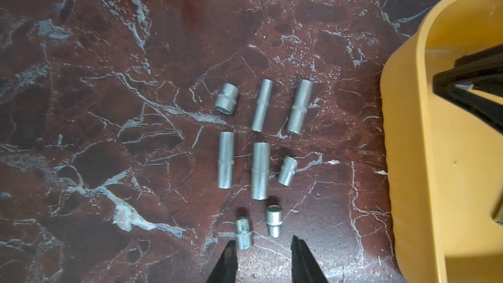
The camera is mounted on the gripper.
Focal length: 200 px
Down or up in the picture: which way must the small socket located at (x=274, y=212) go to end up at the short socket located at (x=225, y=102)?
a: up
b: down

a

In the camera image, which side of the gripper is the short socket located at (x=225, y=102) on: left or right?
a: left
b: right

a

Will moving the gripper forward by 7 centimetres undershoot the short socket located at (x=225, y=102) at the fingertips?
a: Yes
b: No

a

